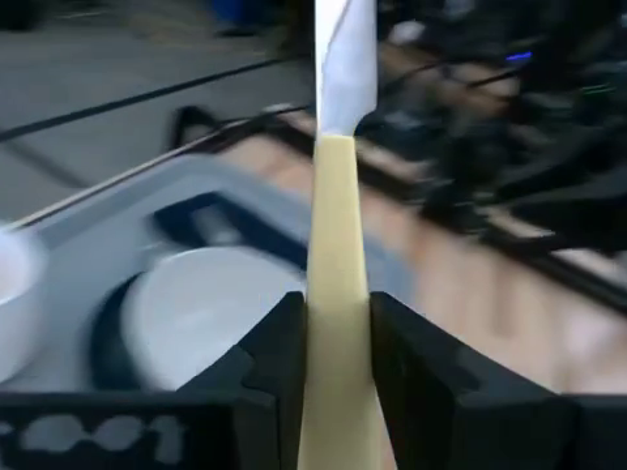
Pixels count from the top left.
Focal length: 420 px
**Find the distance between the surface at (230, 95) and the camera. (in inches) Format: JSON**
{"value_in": 127.6}

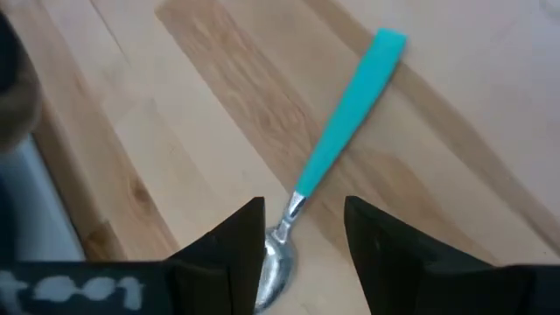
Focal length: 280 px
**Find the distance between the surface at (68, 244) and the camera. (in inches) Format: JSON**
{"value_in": 9.1}

